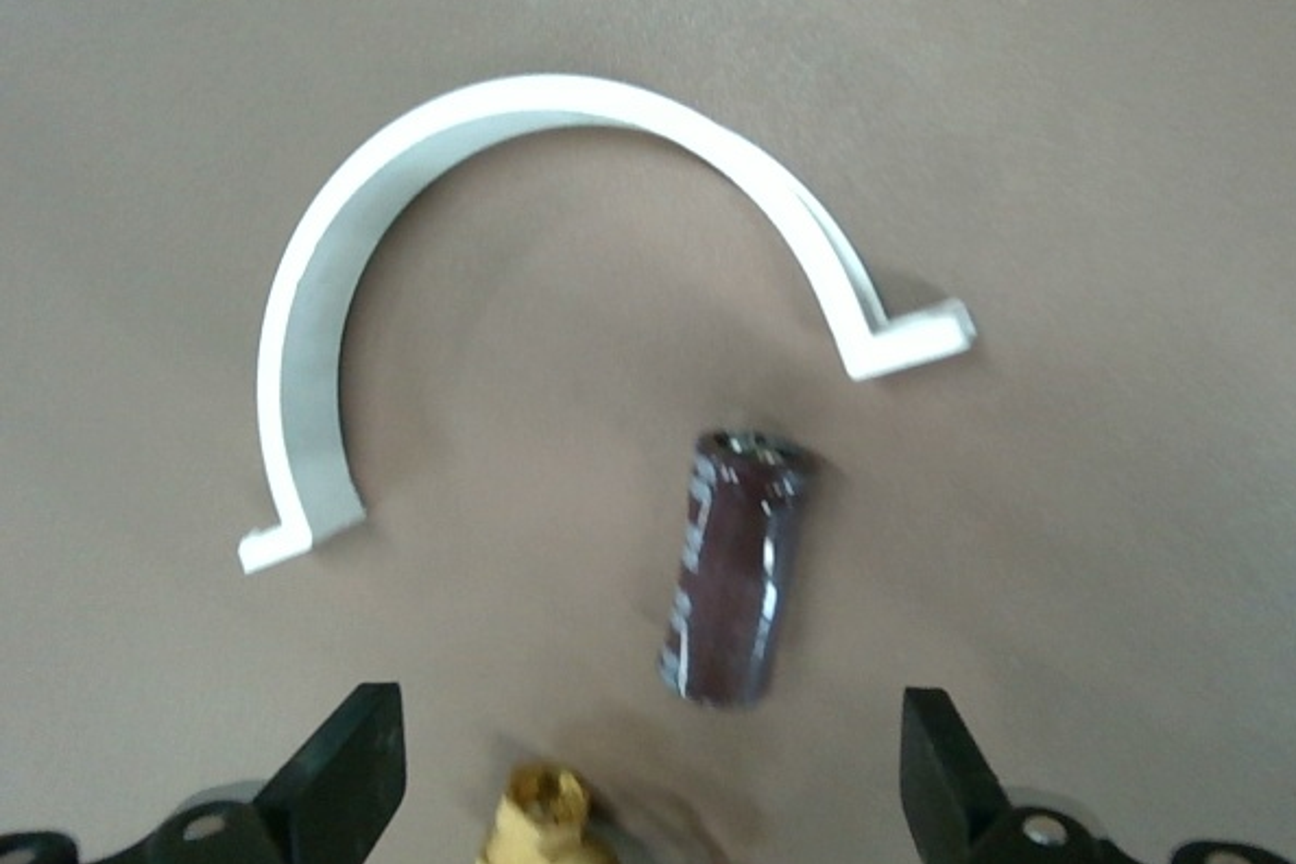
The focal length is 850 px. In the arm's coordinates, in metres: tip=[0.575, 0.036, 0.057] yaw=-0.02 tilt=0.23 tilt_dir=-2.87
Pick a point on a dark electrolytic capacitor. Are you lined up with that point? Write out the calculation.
Dark electrolytic capacitor: pixel (736, 564)
Going straight down, the gripper lands at: (695, 652)
Offset right in the picture ~ 0.011 m
Offset up in the picture ~ 0.023 m
Picture right, in the arm's axes = (cos(yaw), sin(yaw)) = (cos(-0.02), sin(-0.02)) = (1.000, -0.020)
Picture up, in the arm's axes = (-sin(yaw), cos(yaw)) = (0.020, 1.000)
Move = offset right * picture right + offset up * picture up = 0.011 * (1.000, -0.020) + 0.023 * (0.020, 1.000) = (0.011, 0.023) m
New position = tip + move = (0.575, 0.036) + (0.011, 0.023) = (0.586, 0.059) m
Distance to move = sqrt(0.011**2 + 0.023**2) = 0.025 m
Lined up (within 0.02 m)? 0.025 >= 0.02, so no
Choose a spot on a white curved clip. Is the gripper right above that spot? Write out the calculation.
White curved clip: pixel (422, 151)
Going straight down, the gripper lands at: (695, 652)
Offset right in the picture ~ -0.066 m
Offset up in the picture ~ 0.120 m
Picture right, in the arm's axes = (cos(yaw), sin(yaw)) = (cos(-0.02), sin(-0.02)) = (1.000, -0.020)
Picture up, in the arm's axes = (-sin(yaw), cos(yaw)) = (0.020, 1.000)
Move = offset right * picture right + offset up * picture up = -0.066 * (1.000, -0.020) + 0.120 * (0.020, 1.000) = (-0.064, 0.121) m
New position = tip + move = (0.575, 0.036) + (-0.064, 0.121) = (0.511, 0.157) m
Distance to move = sqrt((-0.064)**2 + 0.121**2) = 0.137 m
Lined up (within 0.02 m)? 0.137 >= 0.02, so no
